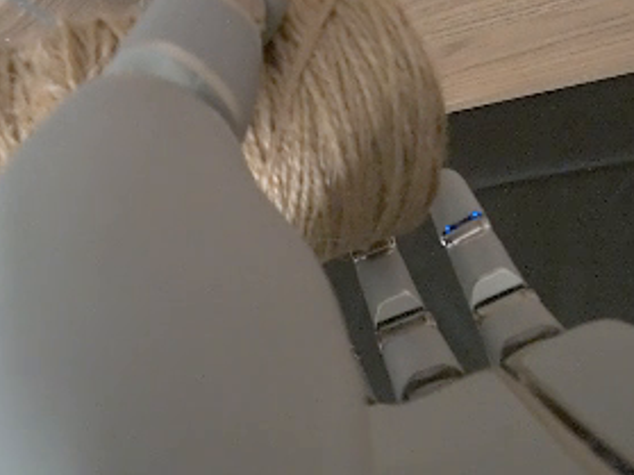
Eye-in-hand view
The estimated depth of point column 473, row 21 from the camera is 17.3 inches.
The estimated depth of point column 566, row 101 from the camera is 19.0 inches.
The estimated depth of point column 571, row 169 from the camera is 17.9 inches.
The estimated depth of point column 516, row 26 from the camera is 17.2 inches.
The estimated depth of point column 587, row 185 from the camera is 17.4 inches.
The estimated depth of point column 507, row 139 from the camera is 19.9 inches.
